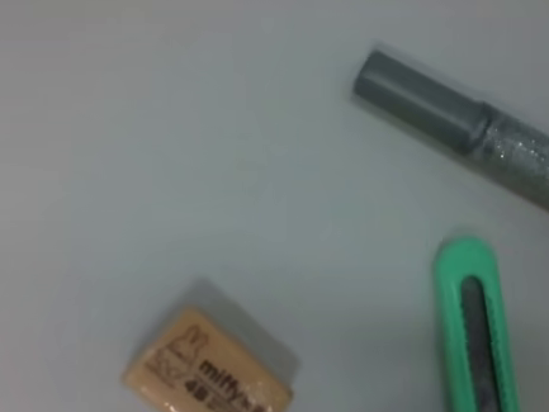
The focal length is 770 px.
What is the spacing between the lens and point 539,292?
0.191 metres

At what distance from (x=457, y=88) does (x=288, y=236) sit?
5.9 cm

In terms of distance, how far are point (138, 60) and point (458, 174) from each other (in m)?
0.083

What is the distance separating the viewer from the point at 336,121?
19.1 cm

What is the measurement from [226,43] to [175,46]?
1.2 centimetres

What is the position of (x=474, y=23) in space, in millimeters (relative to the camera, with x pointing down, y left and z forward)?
(-48, -52, 201)

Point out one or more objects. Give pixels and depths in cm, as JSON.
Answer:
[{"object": "eraser", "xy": [209, 384], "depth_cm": 16.5}]

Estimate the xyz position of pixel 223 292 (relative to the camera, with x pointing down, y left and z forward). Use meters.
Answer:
(0.020, 0.012, 0.180)

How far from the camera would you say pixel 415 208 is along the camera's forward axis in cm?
19.0

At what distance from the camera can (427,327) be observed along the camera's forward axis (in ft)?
0.608

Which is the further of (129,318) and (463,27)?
(463,27)

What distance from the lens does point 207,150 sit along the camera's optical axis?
0.185m

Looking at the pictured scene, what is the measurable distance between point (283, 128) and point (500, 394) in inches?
3.23

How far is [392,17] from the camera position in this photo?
198mm

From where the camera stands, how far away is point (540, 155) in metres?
0.186

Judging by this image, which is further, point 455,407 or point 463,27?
point 463,27

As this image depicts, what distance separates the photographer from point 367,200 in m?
0.189
